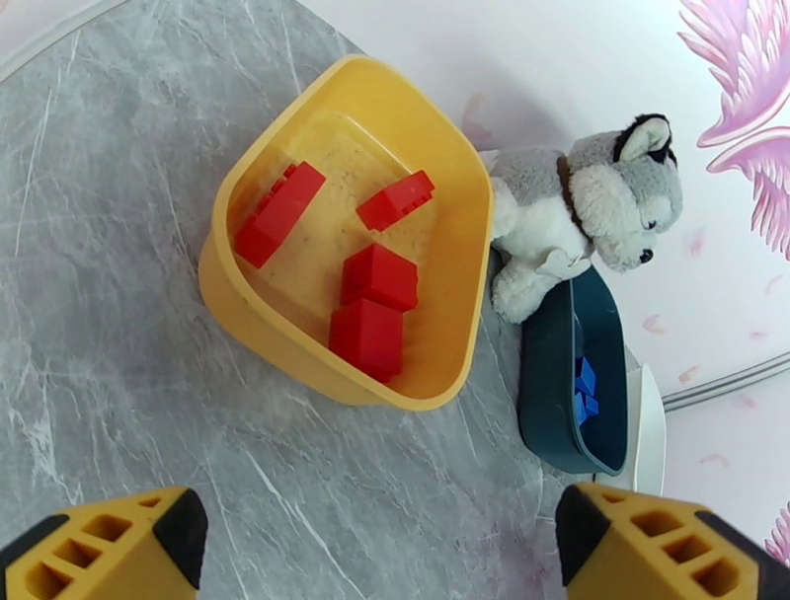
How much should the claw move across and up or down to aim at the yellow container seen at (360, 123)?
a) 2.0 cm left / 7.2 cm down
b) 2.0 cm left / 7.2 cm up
b

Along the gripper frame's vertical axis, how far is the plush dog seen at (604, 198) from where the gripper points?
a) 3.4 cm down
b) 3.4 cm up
b

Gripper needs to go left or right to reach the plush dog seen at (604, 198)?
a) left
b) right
b

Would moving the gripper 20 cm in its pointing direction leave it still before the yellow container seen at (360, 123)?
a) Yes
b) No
a

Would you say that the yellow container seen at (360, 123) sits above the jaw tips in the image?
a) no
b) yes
b

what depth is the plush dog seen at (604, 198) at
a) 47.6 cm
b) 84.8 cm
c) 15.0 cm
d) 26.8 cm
d

